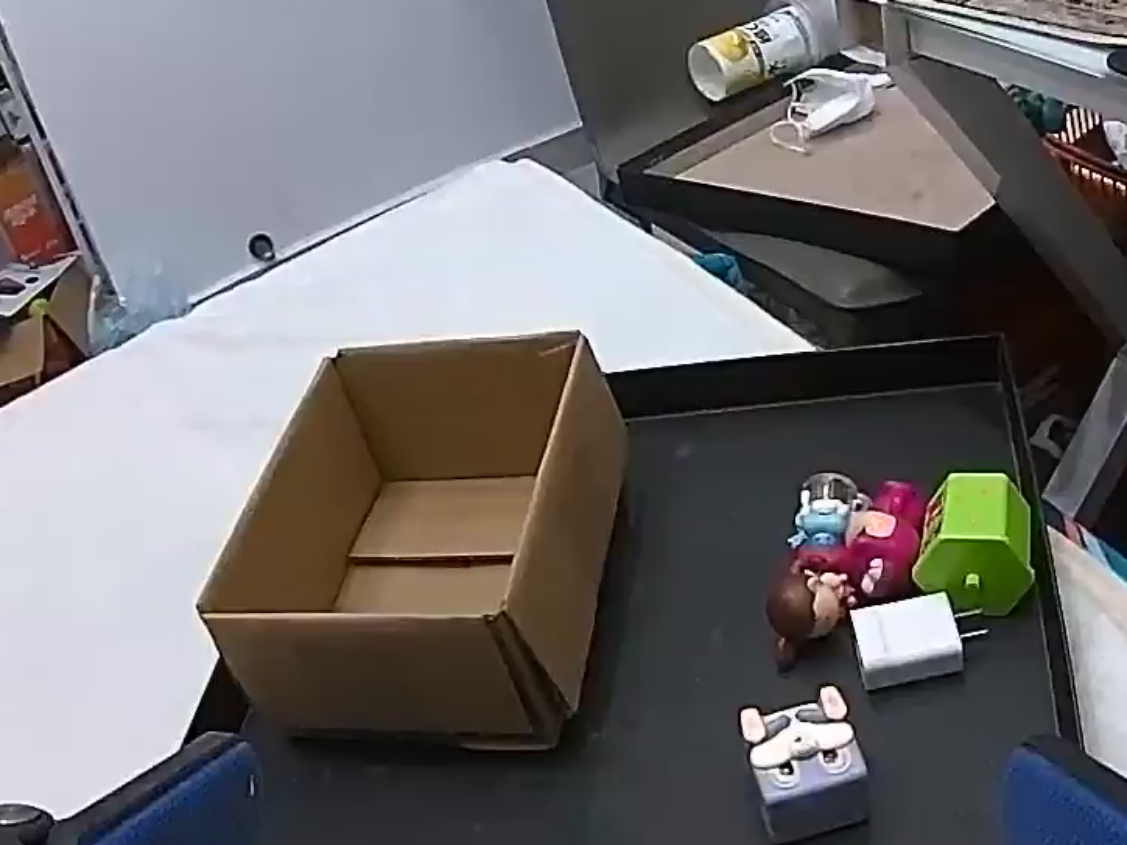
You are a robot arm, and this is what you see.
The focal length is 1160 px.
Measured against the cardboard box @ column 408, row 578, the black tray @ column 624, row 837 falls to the right in the image.
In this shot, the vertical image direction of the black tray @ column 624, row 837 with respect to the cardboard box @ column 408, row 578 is down.
